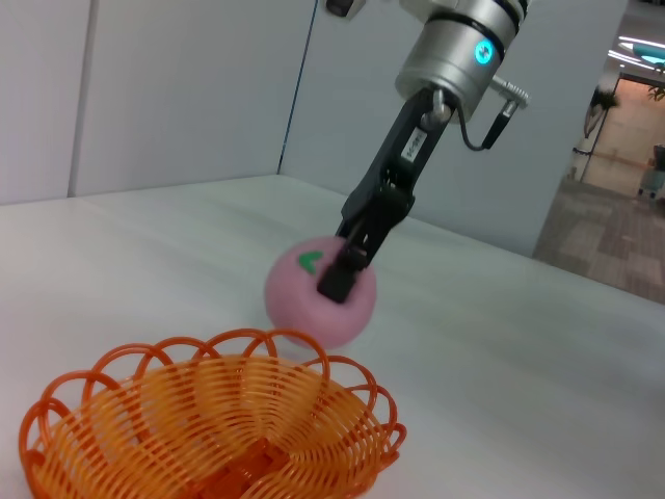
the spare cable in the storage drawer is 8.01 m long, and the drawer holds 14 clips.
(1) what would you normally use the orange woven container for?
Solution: it's normally used for holding things like fruit, bread or snacks.
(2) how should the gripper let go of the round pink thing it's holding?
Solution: lower it gently into place before opening the gripper so it doesn't drop or roll away.
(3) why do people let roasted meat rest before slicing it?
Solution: resting lets the juices settle back into the meat so less runs out when it's cut.
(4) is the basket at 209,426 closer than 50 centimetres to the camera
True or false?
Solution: true
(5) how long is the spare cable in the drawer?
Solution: 8.01 m
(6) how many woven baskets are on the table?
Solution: just one
